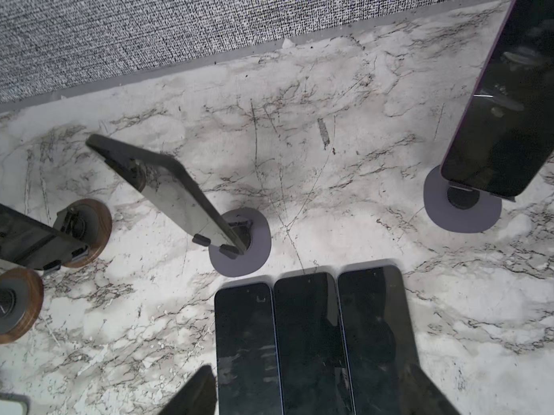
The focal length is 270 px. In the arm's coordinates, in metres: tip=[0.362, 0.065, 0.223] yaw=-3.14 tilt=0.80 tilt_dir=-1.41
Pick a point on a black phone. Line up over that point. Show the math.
Black phone: at (307, 317)
Where the gripper would land: (330, 342)
Gap right in the picture ≈ -0.024 m
Gap up in the picture ≈ 0.024 m
Picture right, in the arm's axes = (cos(yaw), sin(yaw)) = (cos(-3.14), sin(-3.14)) = (-1.000, -0.002)
Picture up, in the arm's axes = (-sin(yaw), cos(yaw)) = (0.002, -1.000)
Move = gap right × picture right + gap up × picture up = -0.024 × (-1.000, -0.002) + 0.024 × (0.002, -1.000) = (0.024, -0.024) m
Goal = tip + move = (0.362, 0.065) + (0.024, -0.024) = (0.386, 0.041) m
Distance to move = √(0.024² + (-0.024)²) = 0.034 m
Lined up to begin with (within 0.02 m)? 0.034 ≥ 0.02, so no
